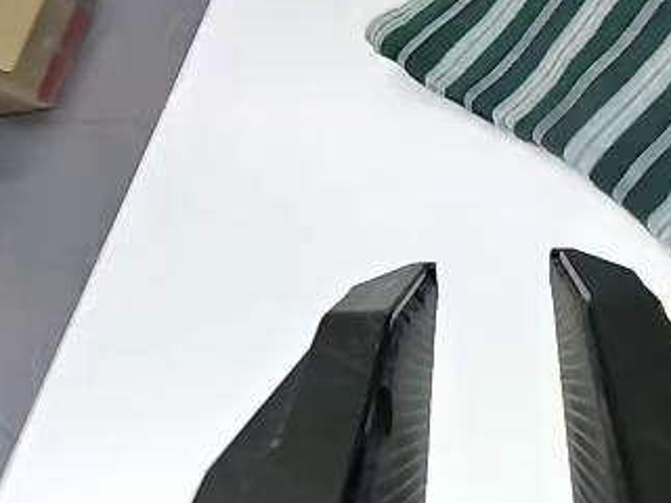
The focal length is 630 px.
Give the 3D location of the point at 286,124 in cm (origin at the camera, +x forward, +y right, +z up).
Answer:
(37.4, -2.7, 7.3)

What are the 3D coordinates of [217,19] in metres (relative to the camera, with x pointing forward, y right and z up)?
(0.465, -0.081, 0.162)

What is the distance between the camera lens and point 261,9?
1.413ft

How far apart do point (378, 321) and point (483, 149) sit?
0.686 ft

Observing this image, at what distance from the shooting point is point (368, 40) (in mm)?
341

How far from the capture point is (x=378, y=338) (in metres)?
0.07

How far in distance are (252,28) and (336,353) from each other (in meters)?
0.40

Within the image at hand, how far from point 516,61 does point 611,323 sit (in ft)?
0.75

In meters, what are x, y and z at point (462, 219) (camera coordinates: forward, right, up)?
(0.266, 0.054, 0.014)

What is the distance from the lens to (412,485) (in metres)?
0.07

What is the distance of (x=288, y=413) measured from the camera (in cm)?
6.6

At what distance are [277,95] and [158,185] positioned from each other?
0.392ft

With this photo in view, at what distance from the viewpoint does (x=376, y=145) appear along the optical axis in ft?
1.04

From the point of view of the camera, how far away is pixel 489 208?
0.26 meters

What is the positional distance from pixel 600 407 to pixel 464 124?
235 mm

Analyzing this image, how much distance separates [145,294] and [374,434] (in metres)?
0.39

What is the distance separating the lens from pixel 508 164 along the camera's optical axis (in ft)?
0.84

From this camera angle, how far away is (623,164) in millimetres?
219
